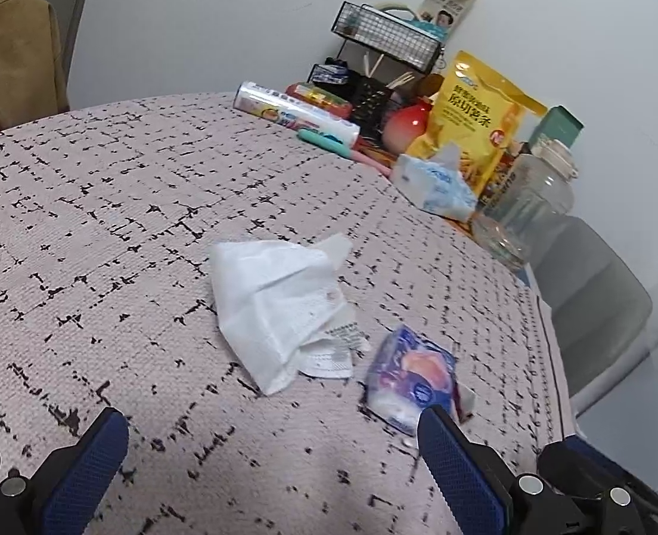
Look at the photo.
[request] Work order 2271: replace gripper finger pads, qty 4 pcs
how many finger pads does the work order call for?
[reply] 4 pcs
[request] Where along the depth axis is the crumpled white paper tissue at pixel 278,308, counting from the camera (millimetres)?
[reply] 178 millimetres.
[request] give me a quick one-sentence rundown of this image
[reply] A gripper's two jaws reach over a table with a speckled cloth, holding a white tissue-like item, a small purple packet and a cluster of household items at the back.
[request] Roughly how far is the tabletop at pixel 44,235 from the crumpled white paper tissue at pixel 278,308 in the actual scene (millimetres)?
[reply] 162 millimetres.
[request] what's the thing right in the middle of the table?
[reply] It's a crumpled white tissue or soft white packet.
